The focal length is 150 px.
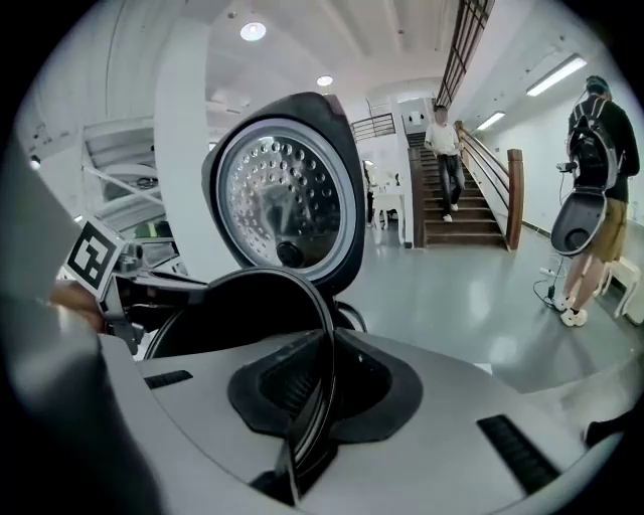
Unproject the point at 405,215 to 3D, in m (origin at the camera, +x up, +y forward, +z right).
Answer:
(0.553, 1.918, 1.035)

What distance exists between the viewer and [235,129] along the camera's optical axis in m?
0.14

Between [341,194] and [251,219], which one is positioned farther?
[251,219]

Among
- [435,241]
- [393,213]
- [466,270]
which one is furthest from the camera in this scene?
[393,213]

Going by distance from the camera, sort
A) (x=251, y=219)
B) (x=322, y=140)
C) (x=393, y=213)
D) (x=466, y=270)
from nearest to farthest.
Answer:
(x=322, y=140) < (x=251, y=219) < (x=466, y=270) < (x=393, y=213)

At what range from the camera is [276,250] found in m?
0.24

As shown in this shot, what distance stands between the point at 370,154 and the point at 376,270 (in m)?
4.57

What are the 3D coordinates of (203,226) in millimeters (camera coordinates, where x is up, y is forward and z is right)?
(140, 595, -601)

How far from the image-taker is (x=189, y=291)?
0.14 m

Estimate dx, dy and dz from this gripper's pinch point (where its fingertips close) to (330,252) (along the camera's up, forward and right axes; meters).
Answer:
(0.057, 0.095, 0.008)

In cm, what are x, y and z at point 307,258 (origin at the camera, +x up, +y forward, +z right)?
(-0.3, 22.1, -3.3)

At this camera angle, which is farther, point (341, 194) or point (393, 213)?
point (393, 213)

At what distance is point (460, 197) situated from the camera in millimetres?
1985

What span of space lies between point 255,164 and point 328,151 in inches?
4.16

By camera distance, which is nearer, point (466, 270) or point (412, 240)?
point (466, 270)

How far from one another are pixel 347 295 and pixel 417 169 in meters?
1.72

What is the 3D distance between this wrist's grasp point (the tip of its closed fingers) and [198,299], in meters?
0.16

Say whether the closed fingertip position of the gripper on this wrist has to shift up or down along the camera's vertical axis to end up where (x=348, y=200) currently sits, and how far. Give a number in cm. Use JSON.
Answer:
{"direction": "up", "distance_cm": 11.1}

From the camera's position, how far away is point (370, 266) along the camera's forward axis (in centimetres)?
189.8

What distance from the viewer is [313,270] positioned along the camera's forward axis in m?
0.22

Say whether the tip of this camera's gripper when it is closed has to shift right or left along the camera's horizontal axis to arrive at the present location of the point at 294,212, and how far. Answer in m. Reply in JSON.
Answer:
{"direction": "left", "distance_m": 0.039}

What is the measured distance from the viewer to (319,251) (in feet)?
0.68

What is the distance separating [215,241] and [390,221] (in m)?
3.27

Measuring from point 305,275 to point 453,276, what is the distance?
1.71 m

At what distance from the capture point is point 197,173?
0.53m

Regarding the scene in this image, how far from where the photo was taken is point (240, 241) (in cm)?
24.9

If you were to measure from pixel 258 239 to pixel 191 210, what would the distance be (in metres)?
0.62
